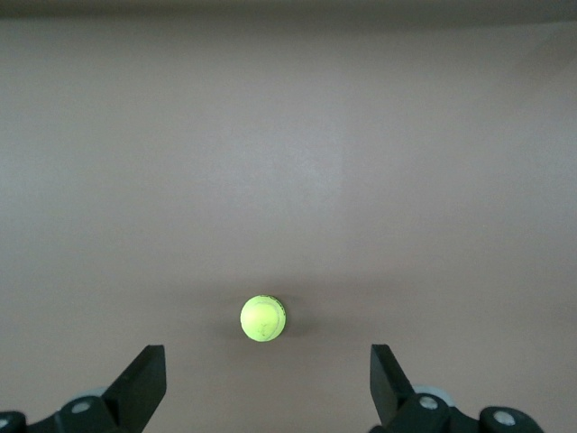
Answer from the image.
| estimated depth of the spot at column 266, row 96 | 52.9cm |
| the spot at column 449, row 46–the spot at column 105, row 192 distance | 56.9cm |
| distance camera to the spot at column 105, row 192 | 53.4cm |
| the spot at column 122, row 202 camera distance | 53.4cm |
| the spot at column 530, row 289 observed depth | 53.5cm |
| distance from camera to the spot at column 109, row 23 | 52.6cm |
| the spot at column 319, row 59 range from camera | 52.6cm |
